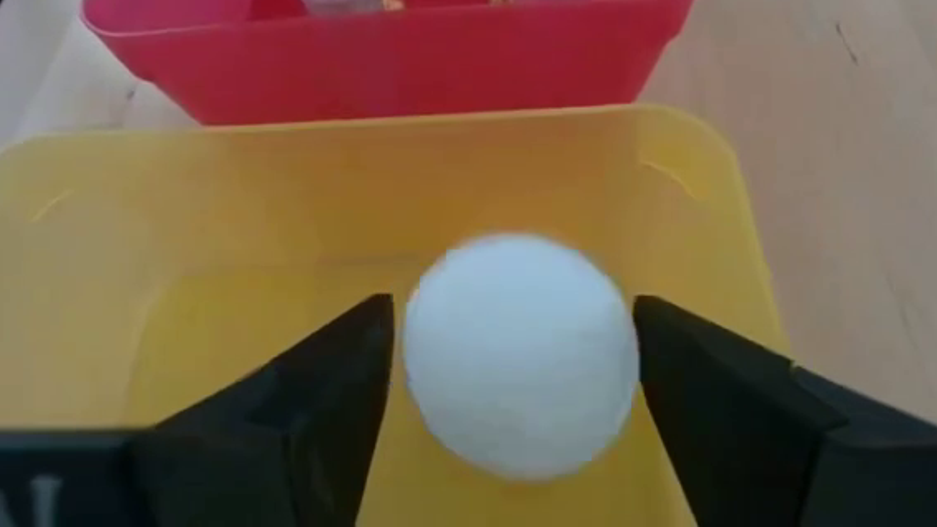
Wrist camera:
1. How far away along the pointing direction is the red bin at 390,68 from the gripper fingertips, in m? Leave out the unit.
0.076
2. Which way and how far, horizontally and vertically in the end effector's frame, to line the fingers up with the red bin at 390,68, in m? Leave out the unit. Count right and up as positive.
-0.035, 0.044
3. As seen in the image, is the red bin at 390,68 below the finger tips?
no
